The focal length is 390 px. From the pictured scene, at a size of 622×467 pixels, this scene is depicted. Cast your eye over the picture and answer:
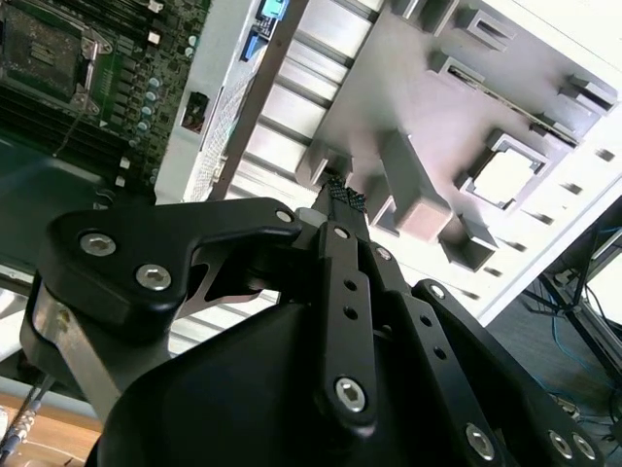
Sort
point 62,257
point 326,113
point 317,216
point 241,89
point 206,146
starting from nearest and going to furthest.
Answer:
point 62,257, point 317,216, point 206,146, point 241,89, point 326,113

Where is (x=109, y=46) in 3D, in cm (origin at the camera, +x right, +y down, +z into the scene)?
(-16.2, -15.0, 30.9)

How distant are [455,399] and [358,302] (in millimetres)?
28

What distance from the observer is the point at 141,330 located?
0.070 metres

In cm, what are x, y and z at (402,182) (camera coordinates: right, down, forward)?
(6.8, -3.6, 28.1)

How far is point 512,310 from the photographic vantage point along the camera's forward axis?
156.4 centimetres

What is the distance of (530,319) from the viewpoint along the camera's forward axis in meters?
1.583

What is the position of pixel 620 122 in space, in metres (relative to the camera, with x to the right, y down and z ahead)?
(0.283, -0.100, 0.347)

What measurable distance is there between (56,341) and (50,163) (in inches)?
13.67

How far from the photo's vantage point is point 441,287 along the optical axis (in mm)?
121

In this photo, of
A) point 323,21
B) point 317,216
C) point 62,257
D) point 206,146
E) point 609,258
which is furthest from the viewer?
point 609,258

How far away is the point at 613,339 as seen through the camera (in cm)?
114.3

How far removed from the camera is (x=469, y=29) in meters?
0.287

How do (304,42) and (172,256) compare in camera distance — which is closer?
(172,256)

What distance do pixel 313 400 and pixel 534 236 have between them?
429 millimetres

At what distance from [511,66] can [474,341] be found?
0.995 feet

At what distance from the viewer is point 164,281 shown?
73mm

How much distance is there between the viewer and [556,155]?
358mm

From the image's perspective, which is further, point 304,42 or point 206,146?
point 304,42

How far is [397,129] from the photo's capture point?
353 mm

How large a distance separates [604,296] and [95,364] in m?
1.681

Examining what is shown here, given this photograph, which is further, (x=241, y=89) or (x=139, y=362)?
(x=241, y=89)

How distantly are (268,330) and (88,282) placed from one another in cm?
3.4
